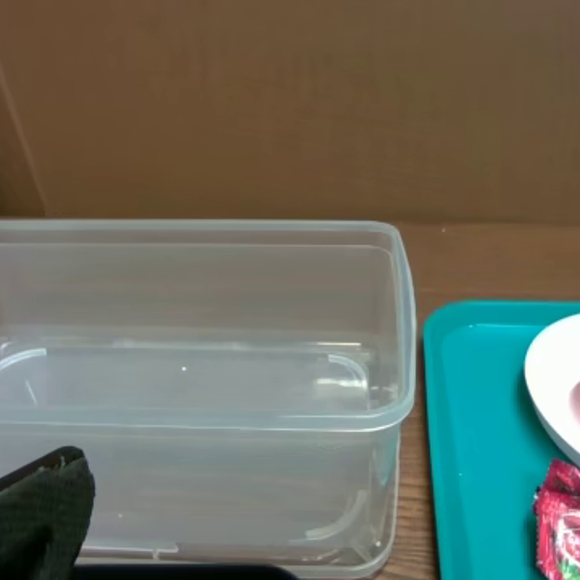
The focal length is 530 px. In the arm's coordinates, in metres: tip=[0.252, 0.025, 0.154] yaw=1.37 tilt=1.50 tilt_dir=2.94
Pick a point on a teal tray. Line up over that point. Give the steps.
Teal tray: pixel (492, 448)
Where the gripper would land: below the image
Offset right in the image ≈ 0.087 m
Offset up in the image ≈ 0.158 m
Image right, in the arm's axes = (cos(yaw), sin(yaw)) = (cos(1.37), sin(1.37)) = (0.199, 0.980)
Image up, in the arm's axes = (-sin(yaw), cos(yaw)) = (-0.980, 0.199)
Move = offset right · image right + offset up · image up = 0.087 · (0.199, 0.980) + 0.158 · (-0.980, 0.199) = (-0.138, 0.117) m
New position = tip + move = (0.252, 0.025) + (-0.138, 0.117) = (0.114, 0.142) m
Distance to move = √((-0.138)² + 0.117²) = 0.181 m
Lined up to begin with (within 0.02 m)? 0.181 ≥ 0.02, so no
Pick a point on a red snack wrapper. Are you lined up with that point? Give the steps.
Red snack wrapper: pixel (566, 542)
Where the gripper would land: below the image
Offset right in the image ≈ 0.104 m
Offset up in the image ≈ 0.086 m
Image right, in the arm's axes = (cos(yaw), sin(yaw)) = (cos(1.37), sin(1.37)) = (0.199, 0.980)
Image up, in the arm's axes = (-sin(yaw), cos(yaw)) = (-0.980, 0.199)
Move = offset right · image right + offset up · image up = 0.104 · (0.199, 0.980) + 0.086 · (-0.980, 0.199) = (-0.064, 0.119) m
New position = tip + move = (0.252, 0.025) + (-0.064, 0.119) = (0.188, 0.144) m
Distance to move = √((-0.064)² + 0.119²) = 0.135 m
Lined up (within 0.02 m)? 0.135 ≥ 0.02, so no
